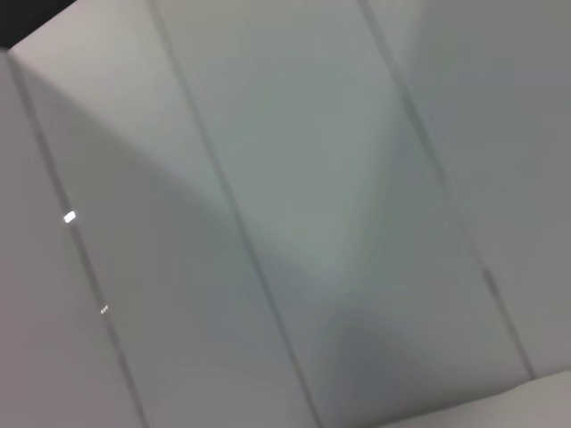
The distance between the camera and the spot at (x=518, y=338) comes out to 895 mm.
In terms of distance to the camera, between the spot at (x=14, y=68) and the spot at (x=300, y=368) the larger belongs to the spot at (x=14, y=68).
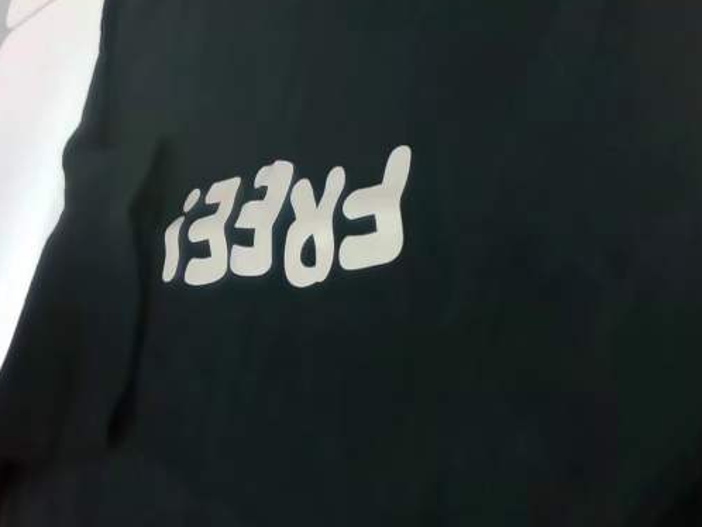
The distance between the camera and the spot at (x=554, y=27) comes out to 278 mm.
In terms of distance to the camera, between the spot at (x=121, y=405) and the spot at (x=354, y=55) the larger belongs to the spot at (x=121, y=405).
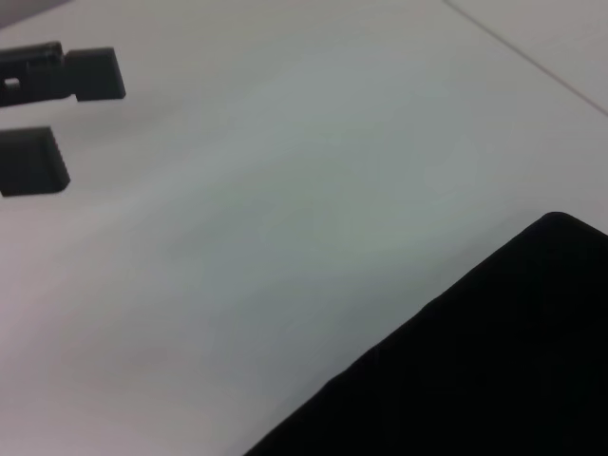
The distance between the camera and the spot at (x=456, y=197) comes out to 356 mm.
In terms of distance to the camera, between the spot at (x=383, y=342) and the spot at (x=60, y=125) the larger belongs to the spot at (x=60, y=125).
